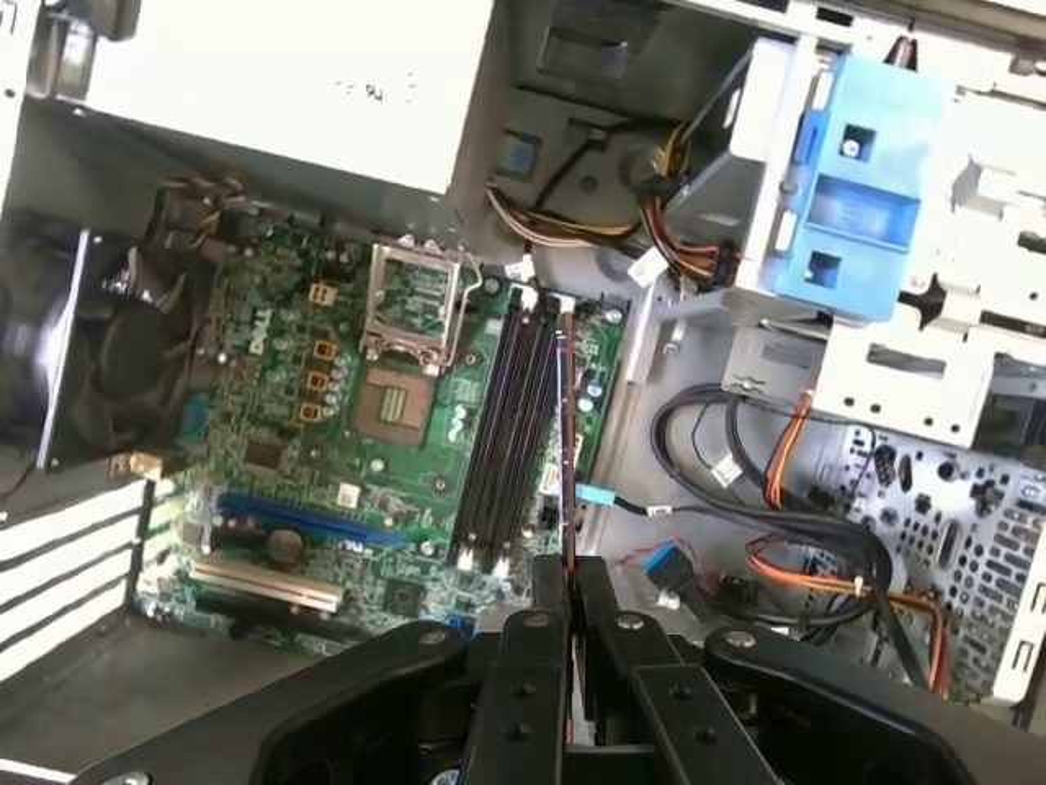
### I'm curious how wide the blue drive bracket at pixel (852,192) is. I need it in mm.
45 mm

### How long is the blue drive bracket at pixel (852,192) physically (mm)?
82 mm

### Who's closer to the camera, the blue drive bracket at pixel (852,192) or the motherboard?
The blue drive bracket

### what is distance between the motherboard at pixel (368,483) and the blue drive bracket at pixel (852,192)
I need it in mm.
285 mm

